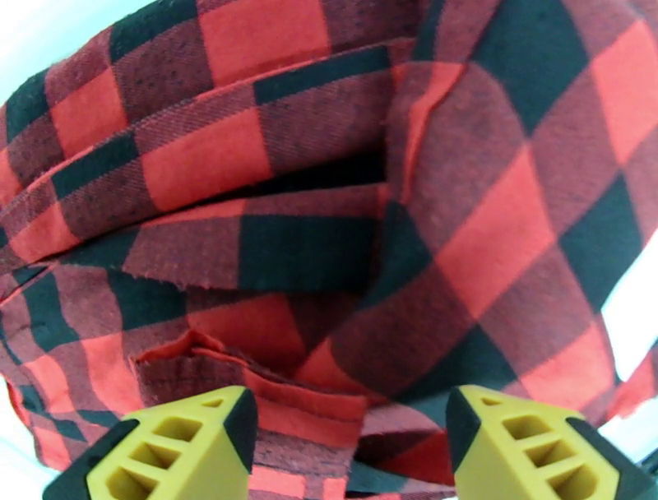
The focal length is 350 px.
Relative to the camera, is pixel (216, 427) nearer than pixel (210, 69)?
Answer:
yes
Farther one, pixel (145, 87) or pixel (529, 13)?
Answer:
pixel (145, 87)
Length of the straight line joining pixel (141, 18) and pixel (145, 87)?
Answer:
3 cm
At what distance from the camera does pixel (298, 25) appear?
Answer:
9 cm
